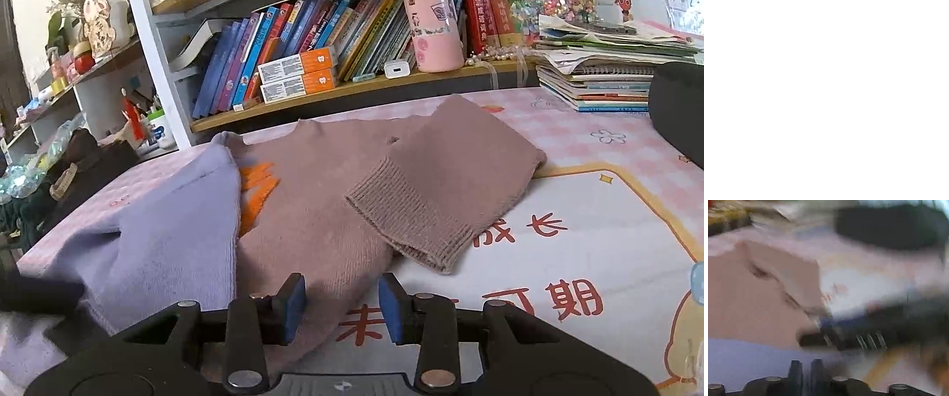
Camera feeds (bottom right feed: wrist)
Question: Depth-wise, pixel (929,352) or the brown sweater @ (736,289): which comes first?
Answer: pixel (929,352)

Question: Guess how far pixel (937,248) is from the lens. I need it in mm. Leave out the unit.
Answer: 566

Question: Estimate depth: pixel (906,393). I need it in mm. Leave out the unit.
Answer: 89

Question: Based on this photo, what's the distance between pixel (912,285) and the brown sweater @ (736,289)? I need it in mm. Leave out the unit.
Answer: 289

